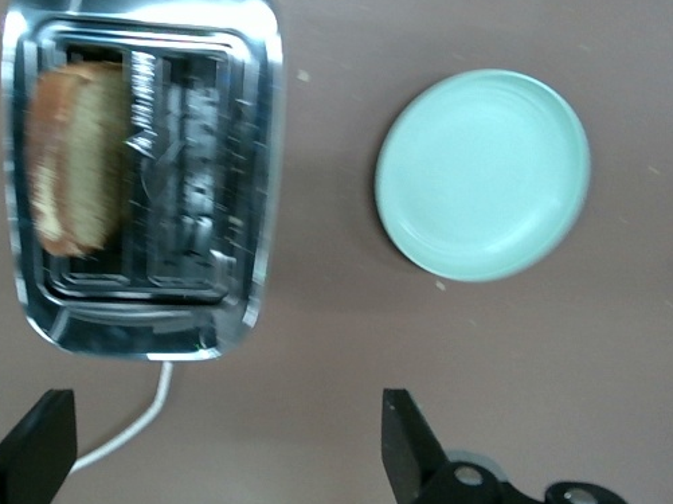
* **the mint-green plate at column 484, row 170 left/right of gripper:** Right
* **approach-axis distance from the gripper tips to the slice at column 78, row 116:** 11.0 cm
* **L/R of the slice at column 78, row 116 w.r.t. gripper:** Left
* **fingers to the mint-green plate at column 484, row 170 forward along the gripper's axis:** 33.9 cm
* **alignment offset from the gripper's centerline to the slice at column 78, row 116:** Left 8.5 cm, up 9.7 cm
